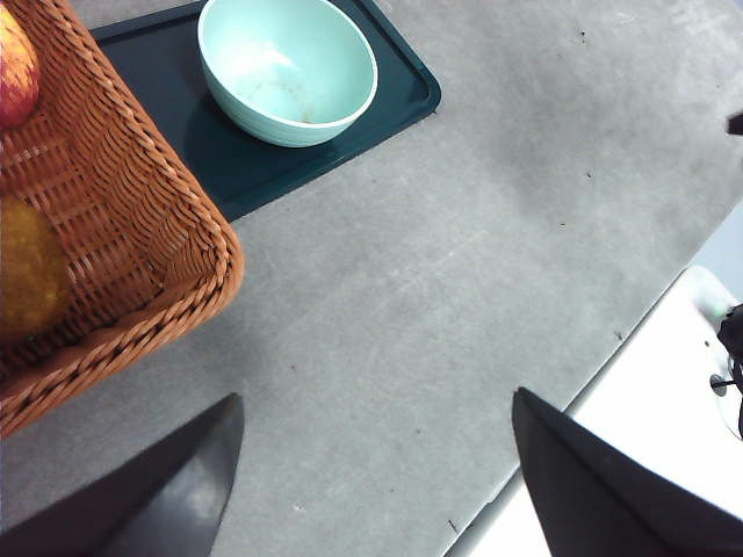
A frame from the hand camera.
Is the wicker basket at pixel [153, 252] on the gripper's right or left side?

left

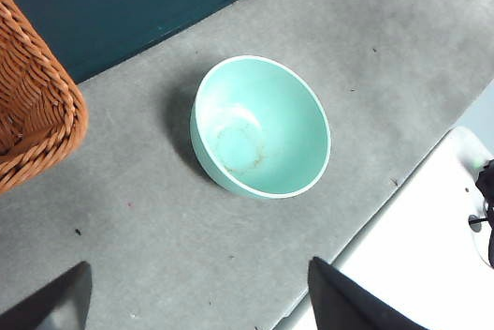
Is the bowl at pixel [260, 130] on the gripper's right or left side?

right

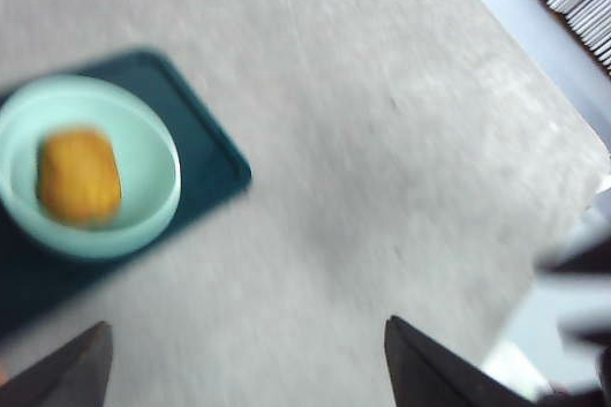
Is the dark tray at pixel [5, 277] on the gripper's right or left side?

left

